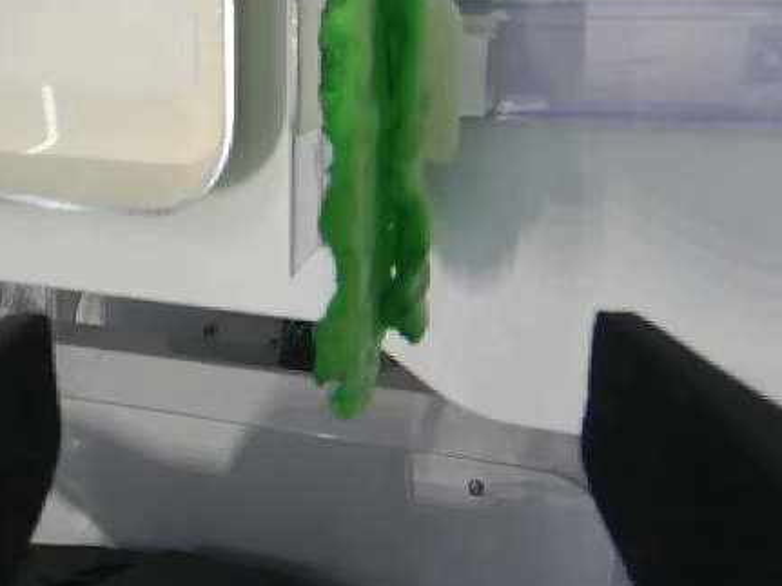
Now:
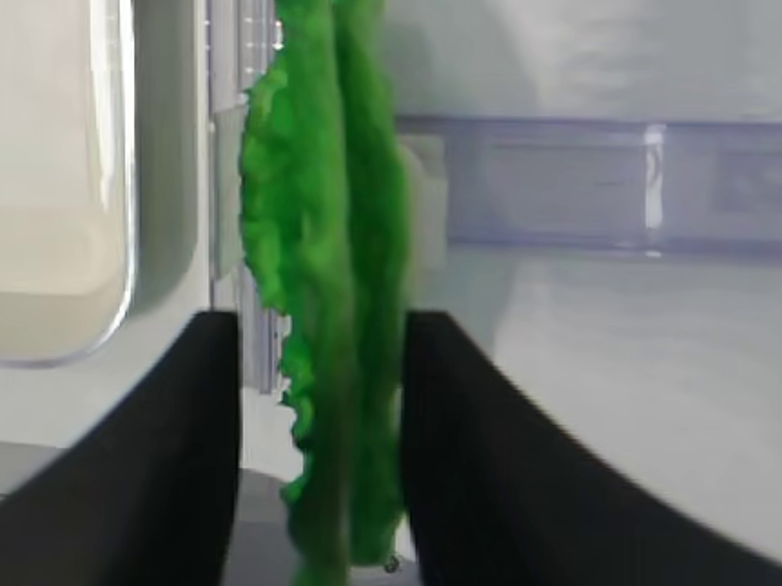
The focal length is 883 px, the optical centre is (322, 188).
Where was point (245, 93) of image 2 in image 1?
out of view
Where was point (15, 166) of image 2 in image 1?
[136, 49]
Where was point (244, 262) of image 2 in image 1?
[319, 128]
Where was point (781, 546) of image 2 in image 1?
out of view
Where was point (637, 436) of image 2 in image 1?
[672, 298]
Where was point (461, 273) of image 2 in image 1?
[512, 144]
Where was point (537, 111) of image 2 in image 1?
out of view
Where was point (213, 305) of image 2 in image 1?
[295, 173]
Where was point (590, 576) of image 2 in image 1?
on the gripper
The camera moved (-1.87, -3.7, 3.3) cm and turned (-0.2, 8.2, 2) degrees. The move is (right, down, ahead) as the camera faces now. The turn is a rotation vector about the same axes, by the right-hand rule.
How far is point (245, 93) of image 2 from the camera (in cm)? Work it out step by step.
In image 1: out of view, so can't triangulate
Estimated depth ≈ 22.3 cm
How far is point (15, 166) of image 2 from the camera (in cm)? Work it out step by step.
In image 1: (136, 49)
Lens distortion: small
Corrected for the turn = (136, 49) rotated by (0.2, -8.2, -2) degrees = (-6, 49)
Disparity in y = 49 − 166 = -117 px
Pixels from centre = 49 − 188 = -139 px
Depth = (focal length × move down − pixels from centre × move ahead) ÷ disparity = (883 × (-3.7) − (-139) × 3.3) ÷ (-117) = (-3267.1 − (-458.7)) ÷ (-117) = -2808.4 ÷ (-117) = 24.0 cm
